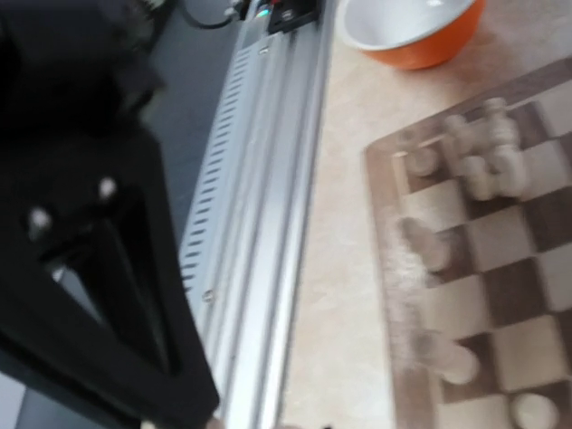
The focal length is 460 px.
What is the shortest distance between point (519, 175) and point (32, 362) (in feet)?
0.736

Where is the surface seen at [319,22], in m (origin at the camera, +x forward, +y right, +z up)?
(0.461, 0.036, 0.201)

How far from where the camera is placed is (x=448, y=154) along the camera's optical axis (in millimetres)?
266

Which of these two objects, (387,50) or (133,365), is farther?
(387,50)

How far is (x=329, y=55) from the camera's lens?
42.4 cm

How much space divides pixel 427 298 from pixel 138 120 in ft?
0.577

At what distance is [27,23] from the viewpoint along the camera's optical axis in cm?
7.8

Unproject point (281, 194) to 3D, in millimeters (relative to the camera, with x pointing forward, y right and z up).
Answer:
(371, -3, 16)

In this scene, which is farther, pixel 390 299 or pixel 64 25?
pixel 390 299

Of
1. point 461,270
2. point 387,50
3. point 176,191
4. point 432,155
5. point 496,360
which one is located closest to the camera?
point 496,360

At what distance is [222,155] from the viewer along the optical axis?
0.445 metres

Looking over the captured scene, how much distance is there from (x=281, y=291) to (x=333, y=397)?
0.088m

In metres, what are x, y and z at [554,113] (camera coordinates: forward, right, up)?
(0.235, 0.151, 0.057)

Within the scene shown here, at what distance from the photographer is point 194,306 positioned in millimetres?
368

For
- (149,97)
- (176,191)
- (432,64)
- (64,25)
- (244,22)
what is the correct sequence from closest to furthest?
(64,25) → (149,97) → (432,64) → (176,191) → (244,22)

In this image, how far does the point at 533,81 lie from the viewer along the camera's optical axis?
25.2cm

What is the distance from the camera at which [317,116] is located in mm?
394

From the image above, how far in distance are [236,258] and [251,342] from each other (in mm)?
74

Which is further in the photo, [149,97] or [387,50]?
[387,50]

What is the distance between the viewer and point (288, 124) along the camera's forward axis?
408mm

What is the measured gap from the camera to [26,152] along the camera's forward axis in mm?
93

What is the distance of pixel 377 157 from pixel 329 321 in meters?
0.111

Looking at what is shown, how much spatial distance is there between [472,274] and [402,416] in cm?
7.9
